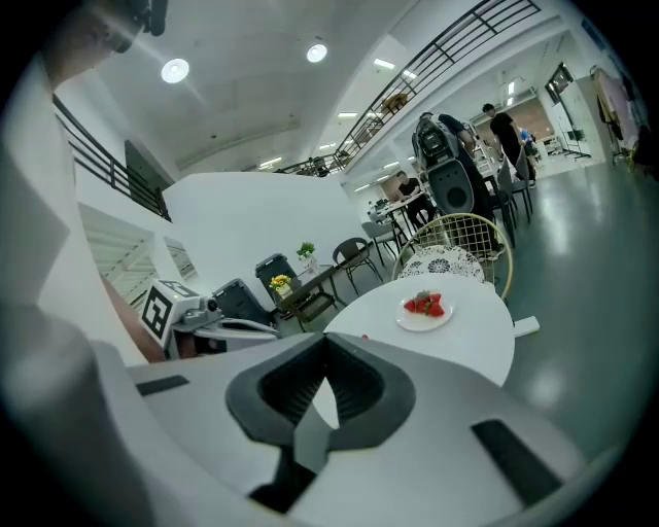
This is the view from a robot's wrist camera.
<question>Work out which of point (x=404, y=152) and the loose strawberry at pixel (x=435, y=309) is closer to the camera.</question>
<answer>the loose strawberry at pixel (x=435, y=309)</answer>
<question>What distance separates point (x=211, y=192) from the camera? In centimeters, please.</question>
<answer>263.0 cm</answer>
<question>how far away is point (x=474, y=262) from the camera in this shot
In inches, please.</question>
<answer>20.3 in</answer>
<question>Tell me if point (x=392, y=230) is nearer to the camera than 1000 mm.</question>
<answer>no</answer>
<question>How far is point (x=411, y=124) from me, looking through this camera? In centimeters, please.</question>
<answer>282.7 cm</answer>
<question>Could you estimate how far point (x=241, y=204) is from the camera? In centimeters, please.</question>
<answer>284.7 cm</answer>
